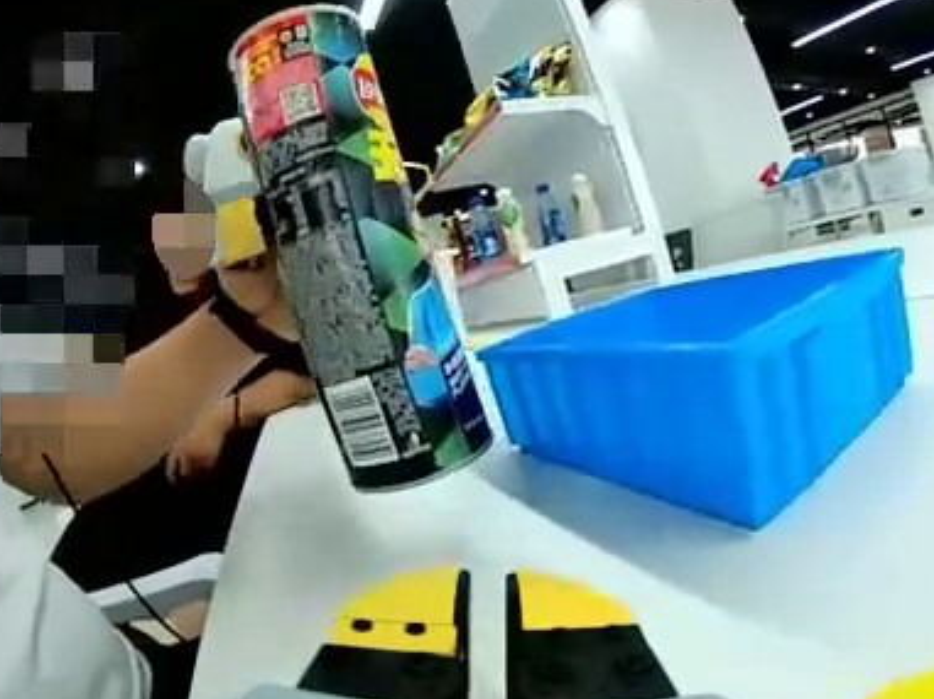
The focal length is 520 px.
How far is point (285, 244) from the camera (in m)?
0.192
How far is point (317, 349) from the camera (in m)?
0.194
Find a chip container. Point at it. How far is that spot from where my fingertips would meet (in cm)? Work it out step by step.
Where the fingertips would meet: pixel (542, 531), depth ≈ 12.8 cm
Chip container: pixel (341, 258), depth ≈ 18.8 cm
Ahead = object depth - fingertip depth = 18.8 - 12.8 = 6.0 cm
Right of the fingertips ≈ -7.0 cm
Down from the fingertips ≈ -7.9 cm
Total distance = sqrt(ahead^2 + right^2 + down^2) = sqrt(6.0^2 + (-7.0)^2 + (-7.9)^2) = 12.1 cm
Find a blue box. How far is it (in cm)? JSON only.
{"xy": [704, 378], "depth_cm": 16.3}
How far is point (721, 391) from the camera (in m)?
0.158
